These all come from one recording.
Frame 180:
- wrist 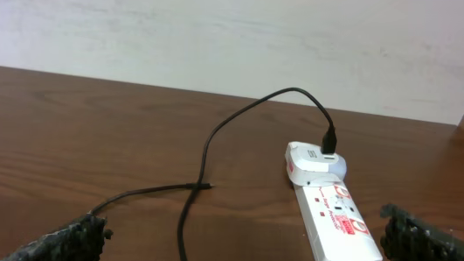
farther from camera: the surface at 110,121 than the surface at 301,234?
Yes

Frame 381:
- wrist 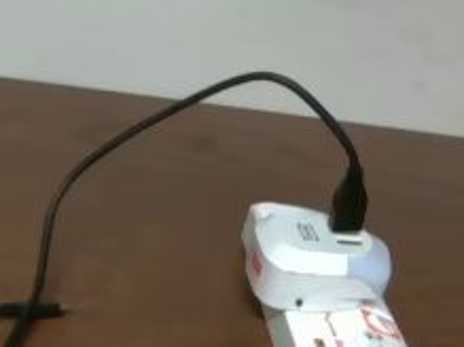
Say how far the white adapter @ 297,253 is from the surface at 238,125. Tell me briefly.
Best guess: 26.0cm.

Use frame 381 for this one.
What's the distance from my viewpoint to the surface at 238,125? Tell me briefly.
The camera is 58.3cm from the surface at 238,125.

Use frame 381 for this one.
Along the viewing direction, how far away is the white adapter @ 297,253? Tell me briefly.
It's 33.6cm away.

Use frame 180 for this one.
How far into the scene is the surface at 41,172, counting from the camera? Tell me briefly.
34.2cm from the camera.

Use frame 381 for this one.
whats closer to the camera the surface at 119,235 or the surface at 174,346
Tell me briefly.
The closer one is the surface at 174,346.

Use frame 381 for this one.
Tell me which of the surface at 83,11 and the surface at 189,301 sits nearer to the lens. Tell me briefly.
Going with the surface at 189,301.

